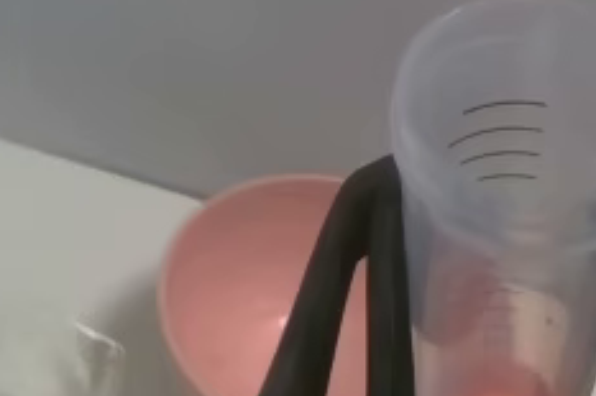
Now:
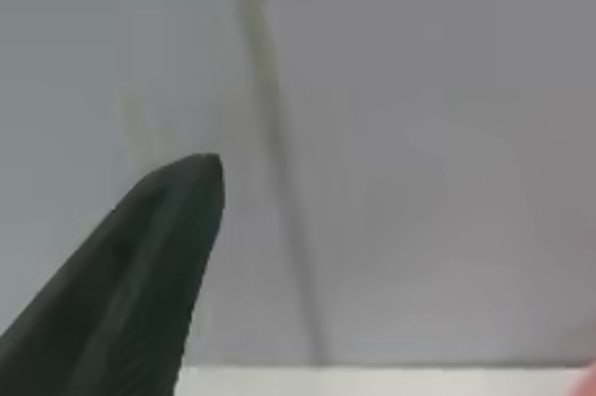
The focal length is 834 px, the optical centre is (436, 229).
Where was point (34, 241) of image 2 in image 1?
out of view
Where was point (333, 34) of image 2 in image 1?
out of view
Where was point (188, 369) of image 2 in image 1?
out of view
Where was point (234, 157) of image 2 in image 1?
out of view
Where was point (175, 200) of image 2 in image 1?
on the gripper
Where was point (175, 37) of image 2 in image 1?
out of view
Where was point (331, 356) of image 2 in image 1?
out of view
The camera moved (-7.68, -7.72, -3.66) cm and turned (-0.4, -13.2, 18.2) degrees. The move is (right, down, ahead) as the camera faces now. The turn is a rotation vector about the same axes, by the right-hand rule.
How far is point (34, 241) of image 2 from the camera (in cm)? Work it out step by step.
Same point in image 1: out of view, so can't triangulate
Depth by eye ≈ 43.9 cm
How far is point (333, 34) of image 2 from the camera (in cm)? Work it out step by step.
Same point in image 1: out of view, so can't triangulate
Depth by eye ≈ 35.3 cm
